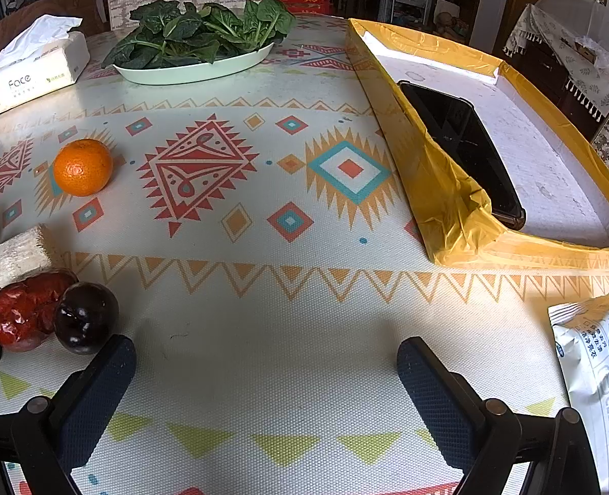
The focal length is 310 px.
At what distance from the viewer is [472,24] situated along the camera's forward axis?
2060 millimetres

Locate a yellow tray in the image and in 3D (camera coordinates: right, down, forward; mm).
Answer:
(449, 202), at (64, -19, 126)

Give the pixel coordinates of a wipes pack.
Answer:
(607, 380)

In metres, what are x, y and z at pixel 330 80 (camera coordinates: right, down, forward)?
(0.027, -0.153, 0.260)

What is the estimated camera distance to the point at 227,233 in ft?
0.48

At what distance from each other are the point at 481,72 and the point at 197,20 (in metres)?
0.36

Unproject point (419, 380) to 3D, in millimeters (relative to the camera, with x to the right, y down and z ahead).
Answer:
(40, 44, 94)

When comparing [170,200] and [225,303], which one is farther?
[170,200]

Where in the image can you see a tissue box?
(32, 79)

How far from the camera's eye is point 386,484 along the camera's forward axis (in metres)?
0.09

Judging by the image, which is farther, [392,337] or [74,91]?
[74,91]

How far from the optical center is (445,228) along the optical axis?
13.0 cm

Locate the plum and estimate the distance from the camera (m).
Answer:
(85, 316), 0.087 m

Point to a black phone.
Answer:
(465, 146)

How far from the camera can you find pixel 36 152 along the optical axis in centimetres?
17.6

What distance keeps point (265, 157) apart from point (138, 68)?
0.18 metres

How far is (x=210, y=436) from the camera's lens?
92 mm

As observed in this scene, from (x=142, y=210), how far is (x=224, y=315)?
0.08 metres

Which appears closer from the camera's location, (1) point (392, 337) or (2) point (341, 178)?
(1) point (392, 337)

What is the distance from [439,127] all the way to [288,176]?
11.9cm

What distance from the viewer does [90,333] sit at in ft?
0.29

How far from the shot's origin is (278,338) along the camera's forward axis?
11.8 cm
